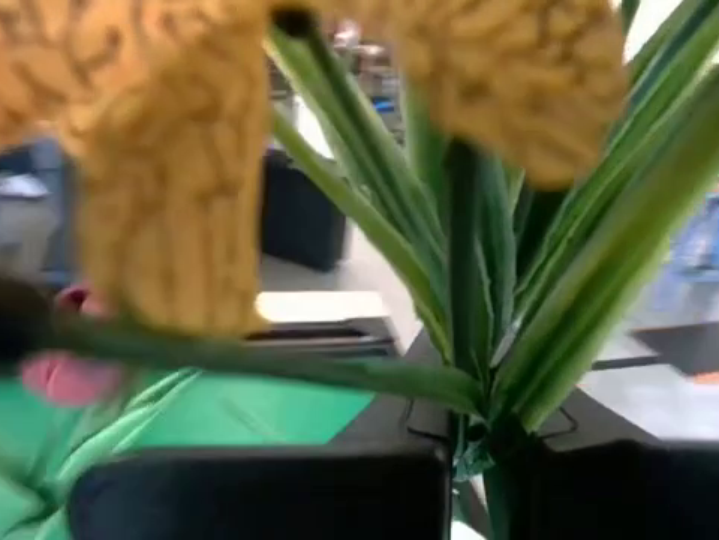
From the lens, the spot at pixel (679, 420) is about 193cm away.
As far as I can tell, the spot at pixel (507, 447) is 7cm from the camera.
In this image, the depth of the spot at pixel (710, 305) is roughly 295cm.
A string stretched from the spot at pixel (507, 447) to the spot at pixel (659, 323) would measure 320cm.
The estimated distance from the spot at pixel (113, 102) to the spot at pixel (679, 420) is 243cm.
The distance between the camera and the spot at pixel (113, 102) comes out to 6cm.
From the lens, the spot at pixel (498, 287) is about 10cm away.
